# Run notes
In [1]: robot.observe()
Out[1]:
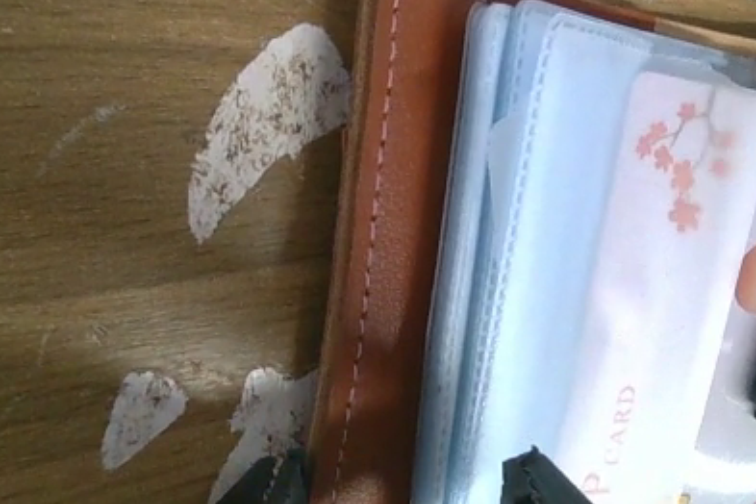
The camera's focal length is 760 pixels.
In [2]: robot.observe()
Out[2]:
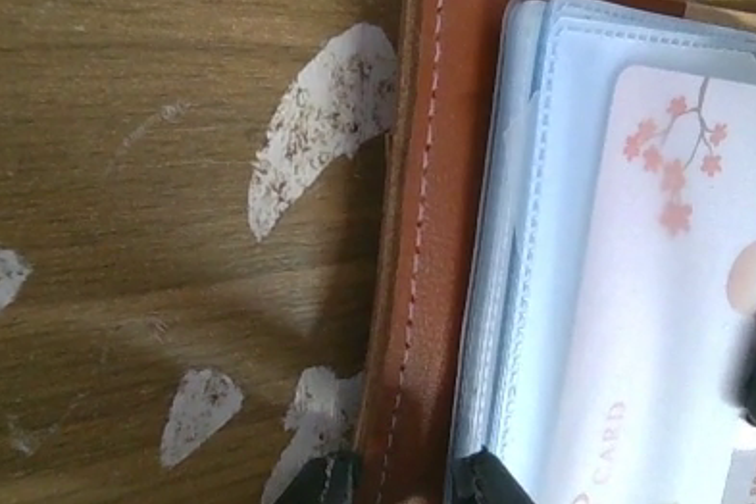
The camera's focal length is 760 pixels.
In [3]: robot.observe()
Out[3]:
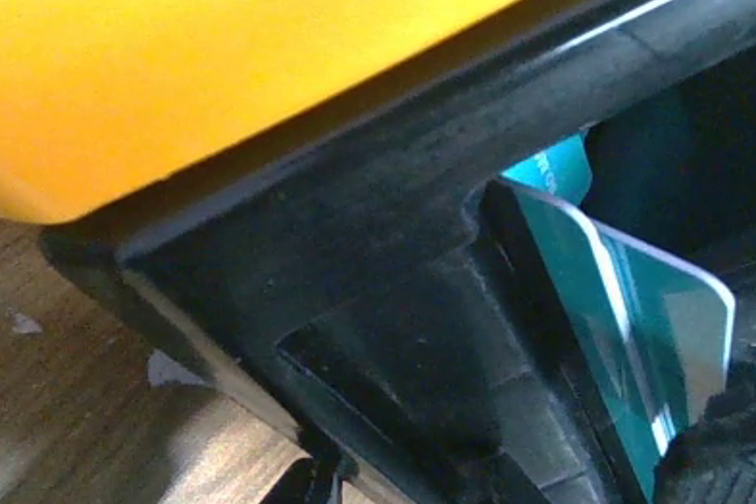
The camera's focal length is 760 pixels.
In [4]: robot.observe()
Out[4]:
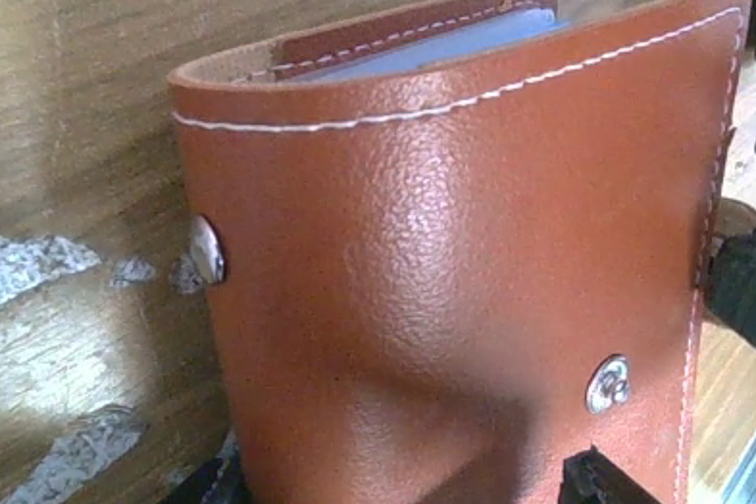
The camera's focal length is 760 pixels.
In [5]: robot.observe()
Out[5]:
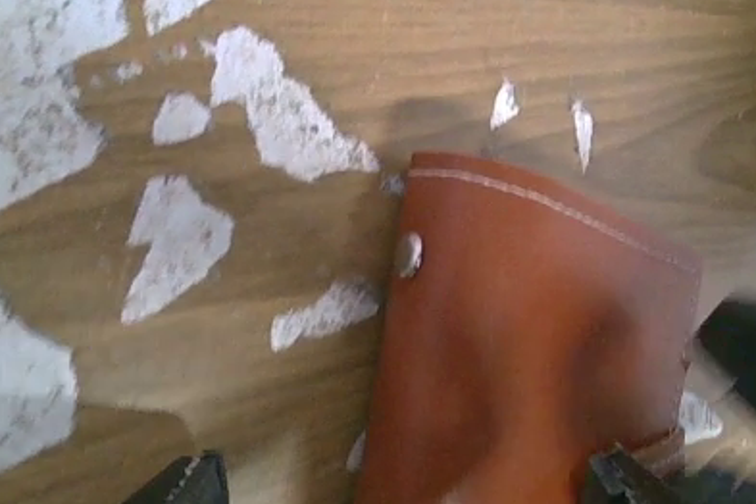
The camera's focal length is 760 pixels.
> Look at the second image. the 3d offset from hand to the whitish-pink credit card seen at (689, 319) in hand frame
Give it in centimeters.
4.3 centimeters right, 1.1 centimeters up and 2.5 centimeters forward to get there.
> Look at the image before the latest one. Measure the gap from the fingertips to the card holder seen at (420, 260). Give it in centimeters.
About 4.0 centimeters straight-line.
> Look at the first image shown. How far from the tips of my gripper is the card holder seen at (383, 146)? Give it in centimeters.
Around 4.5 centimeters to the card holder seen at (383, 146).
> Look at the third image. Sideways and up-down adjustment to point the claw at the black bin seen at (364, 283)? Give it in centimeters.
Just 0.3 centimeters left and 4.4 centimeters up.
